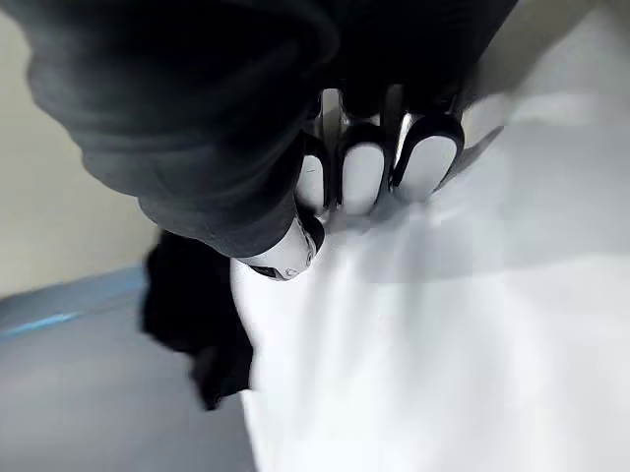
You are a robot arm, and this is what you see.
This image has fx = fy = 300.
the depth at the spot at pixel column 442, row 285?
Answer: Approximately 9.5 centimetres.
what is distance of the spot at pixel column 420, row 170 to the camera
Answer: Approximately 9.4 centimetres.
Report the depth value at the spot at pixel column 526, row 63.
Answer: Approximately 8.9 centimetres.
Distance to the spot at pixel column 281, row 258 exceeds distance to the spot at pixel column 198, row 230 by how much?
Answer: Approximately 2.7 centimetres.
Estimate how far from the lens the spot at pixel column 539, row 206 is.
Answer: Approximately 8.2 centimetres.
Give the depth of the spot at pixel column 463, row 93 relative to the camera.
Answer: Approximately 9.5 centimetres.
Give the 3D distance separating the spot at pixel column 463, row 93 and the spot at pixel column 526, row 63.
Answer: Approximately 1.9 centimetres.
